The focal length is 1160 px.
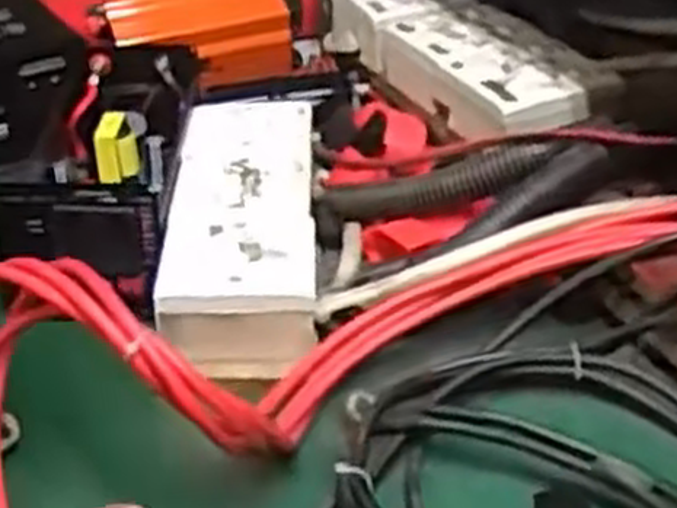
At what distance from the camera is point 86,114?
2.687 feet

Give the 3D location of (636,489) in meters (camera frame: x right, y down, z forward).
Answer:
(0.132, 0.105, 0.532)

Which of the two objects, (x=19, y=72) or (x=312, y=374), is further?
(x=19, y=72)

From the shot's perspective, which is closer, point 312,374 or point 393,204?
point 312,374

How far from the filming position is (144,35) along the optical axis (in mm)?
855

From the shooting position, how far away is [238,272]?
0.626 meters

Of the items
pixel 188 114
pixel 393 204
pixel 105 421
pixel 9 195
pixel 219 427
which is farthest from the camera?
pixel 188 114

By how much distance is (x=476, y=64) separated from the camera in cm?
74.9

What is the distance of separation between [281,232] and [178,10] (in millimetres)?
279

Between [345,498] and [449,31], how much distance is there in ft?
1.277

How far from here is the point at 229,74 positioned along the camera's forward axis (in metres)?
0.880

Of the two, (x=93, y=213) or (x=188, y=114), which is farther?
(x=188, y=114)

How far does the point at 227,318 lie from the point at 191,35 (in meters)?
0.316

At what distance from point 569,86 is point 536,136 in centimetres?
4.9

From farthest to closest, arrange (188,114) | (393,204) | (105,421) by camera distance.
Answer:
1. (188,114)
2. (393,204)
3. (105,421)

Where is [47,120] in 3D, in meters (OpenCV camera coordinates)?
(-0.210, -0.097, 0.826)

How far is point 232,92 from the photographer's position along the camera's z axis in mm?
854

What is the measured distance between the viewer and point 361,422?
58.8 cm

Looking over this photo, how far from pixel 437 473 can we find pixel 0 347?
0.222m

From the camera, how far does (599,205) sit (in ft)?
2.188

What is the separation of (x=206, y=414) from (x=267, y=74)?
1.389ft

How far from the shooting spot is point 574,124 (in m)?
0.700

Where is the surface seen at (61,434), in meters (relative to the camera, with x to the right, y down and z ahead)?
(-0.143, 0.093, 0.593)
